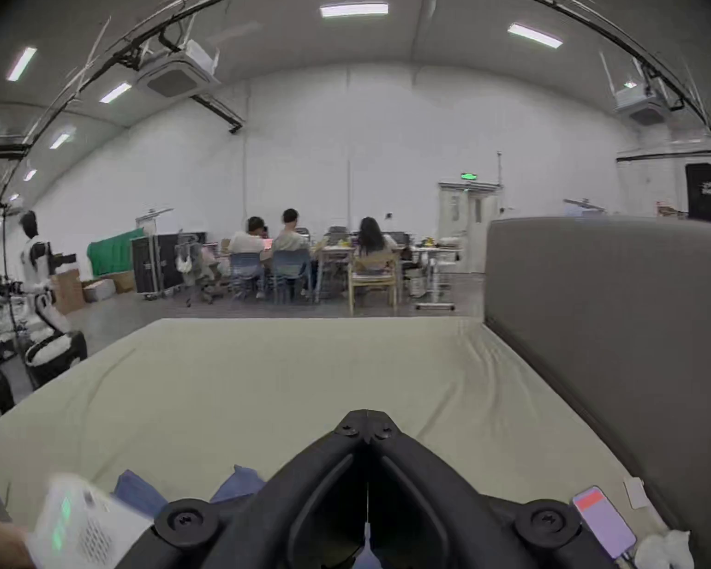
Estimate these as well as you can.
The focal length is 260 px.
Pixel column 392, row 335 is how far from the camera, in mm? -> approx. 1114 mm
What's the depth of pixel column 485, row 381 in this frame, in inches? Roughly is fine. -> approx. 27 in
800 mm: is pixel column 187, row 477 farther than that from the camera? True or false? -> false
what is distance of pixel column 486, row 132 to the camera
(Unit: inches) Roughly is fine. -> approx. 211 in
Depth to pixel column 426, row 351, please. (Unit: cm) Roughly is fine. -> approx. 94 cm
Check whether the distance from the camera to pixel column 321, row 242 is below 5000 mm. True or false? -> true
